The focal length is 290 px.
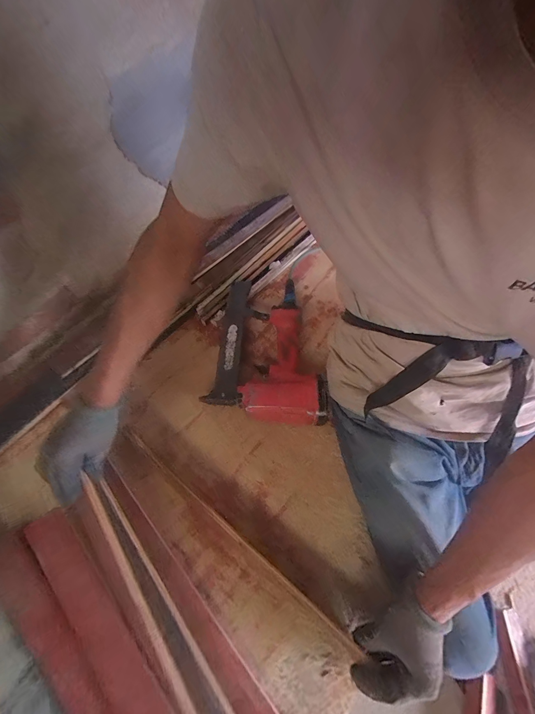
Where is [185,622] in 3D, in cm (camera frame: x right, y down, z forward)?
(-11.8, 38.5, 42.0)

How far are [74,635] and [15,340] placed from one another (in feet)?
1.709

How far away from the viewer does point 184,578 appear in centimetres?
44.7

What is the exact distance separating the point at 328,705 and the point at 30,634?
16.55 inches

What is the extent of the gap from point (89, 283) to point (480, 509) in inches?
32.54

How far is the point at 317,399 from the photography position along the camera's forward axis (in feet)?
1.674

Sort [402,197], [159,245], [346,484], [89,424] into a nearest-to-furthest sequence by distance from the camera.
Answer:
[402,197] < [159,245] < [89,424] < [346,484]

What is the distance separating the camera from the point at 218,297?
2.300 feet

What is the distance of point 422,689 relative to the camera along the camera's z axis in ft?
1.098

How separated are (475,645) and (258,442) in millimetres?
419

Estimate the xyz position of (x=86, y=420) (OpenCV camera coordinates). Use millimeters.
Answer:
(-258, 90, 412)

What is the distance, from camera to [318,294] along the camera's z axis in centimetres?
73.7

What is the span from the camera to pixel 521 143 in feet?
0.466

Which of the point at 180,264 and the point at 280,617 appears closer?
the point at 180,264

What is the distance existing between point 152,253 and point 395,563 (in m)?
0.541

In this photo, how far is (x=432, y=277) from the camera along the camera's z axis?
0.856ft

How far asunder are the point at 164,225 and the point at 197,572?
510 mm

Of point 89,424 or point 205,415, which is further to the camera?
point 205,415

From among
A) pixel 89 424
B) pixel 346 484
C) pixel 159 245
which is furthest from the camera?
pixel 346 484

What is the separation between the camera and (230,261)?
0.758m

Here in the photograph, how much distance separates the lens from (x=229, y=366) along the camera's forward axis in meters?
0.578

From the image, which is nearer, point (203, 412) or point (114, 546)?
point (114, 546)

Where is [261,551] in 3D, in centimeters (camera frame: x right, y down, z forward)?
(-1.0, 31.6, 47.1)
